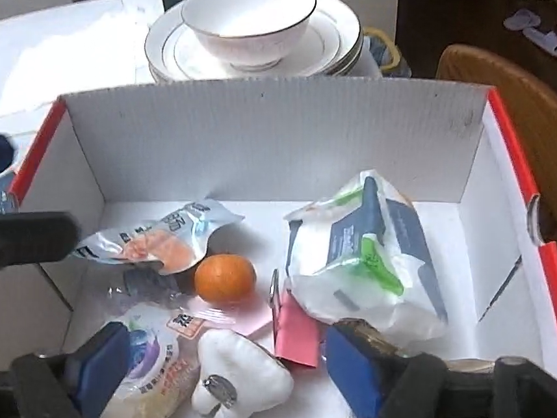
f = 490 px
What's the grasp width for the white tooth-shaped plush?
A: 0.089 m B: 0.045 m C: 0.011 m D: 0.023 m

B

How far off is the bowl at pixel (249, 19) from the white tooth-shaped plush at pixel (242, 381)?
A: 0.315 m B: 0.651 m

A

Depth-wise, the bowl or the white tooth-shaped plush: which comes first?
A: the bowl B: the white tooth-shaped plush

B

